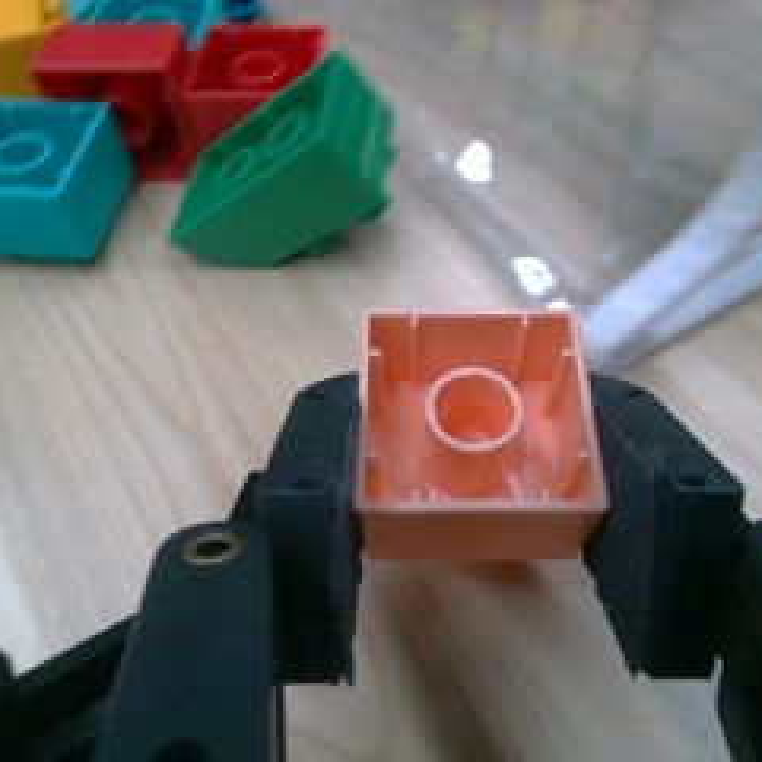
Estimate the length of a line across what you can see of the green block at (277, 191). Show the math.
Physical size: about 5.4 cm
Edges: (195, 254), (388, 109)
Size in pixels = sqrt((388 - 195)^2 + (254 - 109)^2) = 241 px
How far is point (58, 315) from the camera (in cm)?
15.3
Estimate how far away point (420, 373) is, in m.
0.096
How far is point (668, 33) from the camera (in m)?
0.216
